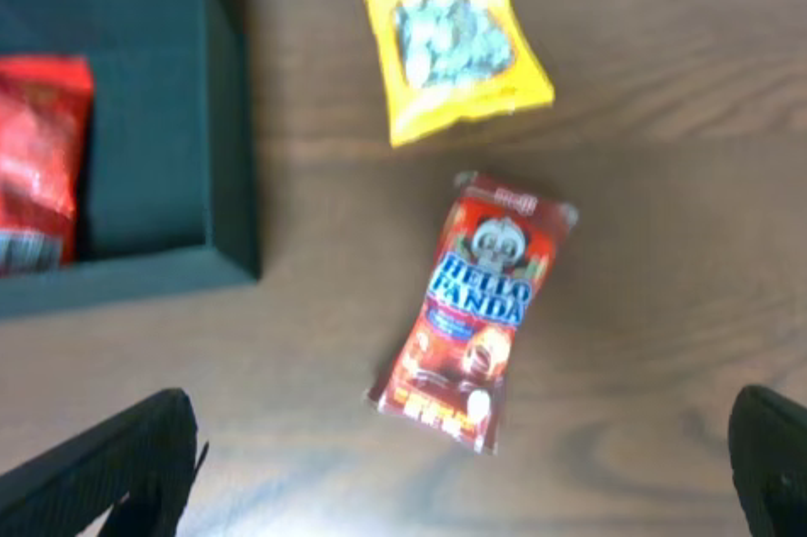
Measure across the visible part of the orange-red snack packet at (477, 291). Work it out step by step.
Actual size: about 13.8 cm
Opposite edges: (430, 425), (515, 188)
Apparent size = sqrt((515 - 430)^2 + (425 - 188)^2) = 252 px
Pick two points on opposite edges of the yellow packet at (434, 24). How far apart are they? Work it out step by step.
Actual size: about 9.7 cm
Opposite edges: (377, 39), (511, 5)
Apparent size = sqrt((511 - 377)^2 + (39 - 5)^2) = 138 px
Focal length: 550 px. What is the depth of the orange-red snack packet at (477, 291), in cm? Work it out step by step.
Depth = focal length * actual size / apparent size = 550 * 13.8 / 252 = 30.1 cm
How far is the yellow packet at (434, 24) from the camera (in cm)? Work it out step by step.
Depth = focal length * actual size / apparent size = 550 * 9.7 / 138 = 38.7 cm
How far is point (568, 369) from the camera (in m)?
0.338
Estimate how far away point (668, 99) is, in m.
0.400
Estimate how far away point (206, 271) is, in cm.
29.7
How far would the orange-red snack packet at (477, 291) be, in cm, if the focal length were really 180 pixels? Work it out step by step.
Depth = focal length * actual size / apparent size = 180 * 13.8 / 252 = 9.9 cm
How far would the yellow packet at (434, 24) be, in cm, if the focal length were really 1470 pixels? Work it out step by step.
Depth = focal length * actual size / apparent size = 1470 * 9.7 / 138 = 103.3 cm
